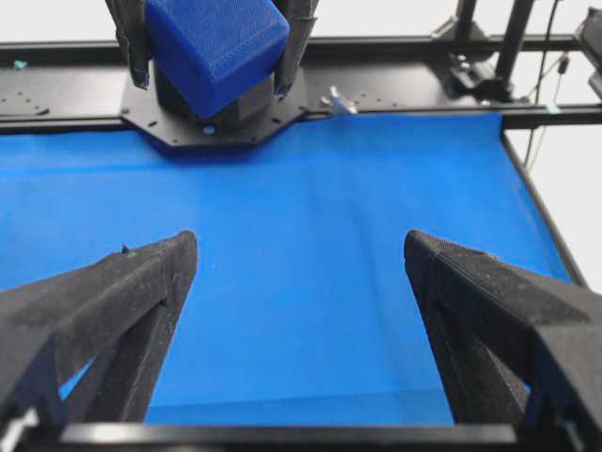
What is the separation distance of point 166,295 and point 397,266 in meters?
0.388

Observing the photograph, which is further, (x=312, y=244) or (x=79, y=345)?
(x=312, y=244)

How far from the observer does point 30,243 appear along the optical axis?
0.518m

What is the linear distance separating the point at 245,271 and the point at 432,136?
0.263 meters

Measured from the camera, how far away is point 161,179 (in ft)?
1.904

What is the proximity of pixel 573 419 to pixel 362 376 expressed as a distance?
362 mm

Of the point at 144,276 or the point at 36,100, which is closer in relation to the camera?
the point at 144,276

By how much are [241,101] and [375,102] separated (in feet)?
0.573

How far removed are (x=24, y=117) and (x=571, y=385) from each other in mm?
648

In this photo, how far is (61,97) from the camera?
2.228ft

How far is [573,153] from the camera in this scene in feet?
2.071

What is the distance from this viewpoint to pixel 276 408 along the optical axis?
416 millimetres

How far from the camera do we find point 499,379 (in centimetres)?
12.6

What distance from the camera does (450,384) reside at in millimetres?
131

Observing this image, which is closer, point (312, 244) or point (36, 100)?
point (312, 244)

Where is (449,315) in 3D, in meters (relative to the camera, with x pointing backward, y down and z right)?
(-0.138, 0.021, 0.036)

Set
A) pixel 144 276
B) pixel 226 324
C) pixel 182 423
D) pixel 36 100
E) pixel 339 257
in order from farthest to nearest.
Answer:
pixel 36 100
pixel 339 257
pixel 226 324
pixel 182 423
pixel 144 276

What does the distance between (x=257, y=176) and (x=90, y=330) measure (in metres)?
0.487

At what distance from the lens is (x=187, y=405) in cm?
41.5

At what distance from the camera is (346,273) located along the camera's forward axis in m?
0.505

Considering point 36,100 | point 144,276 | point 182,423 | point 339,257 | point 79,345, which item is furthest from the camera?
point 36,100

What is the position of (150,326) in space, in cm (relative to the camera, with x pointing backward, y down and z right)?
(-14.1, 2.4, -3.3)

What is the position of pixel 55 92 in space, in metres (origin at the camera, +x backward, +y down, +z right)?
(-0.685, -0.149, -0.270)
